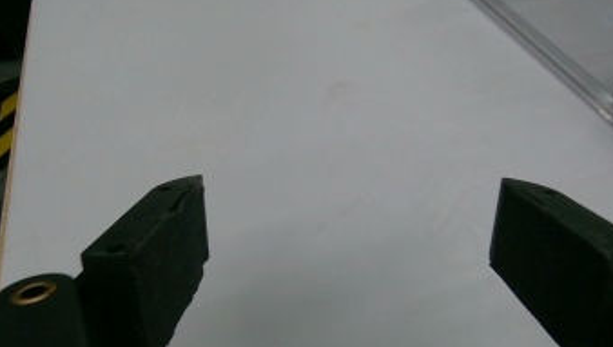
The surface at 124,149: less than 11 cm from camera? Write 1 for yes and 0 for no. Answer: 0
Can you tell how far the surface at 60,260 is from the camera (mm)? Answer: 170 mm
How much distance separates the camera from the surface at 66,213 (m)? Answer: 0.18 m
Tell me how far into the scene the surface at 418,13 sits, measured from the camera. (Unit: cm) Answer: 29 cm
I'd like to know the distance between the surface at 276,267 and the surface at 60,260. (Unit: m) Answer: 0.09 m
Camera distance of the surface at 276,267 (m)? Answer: 0.17 m
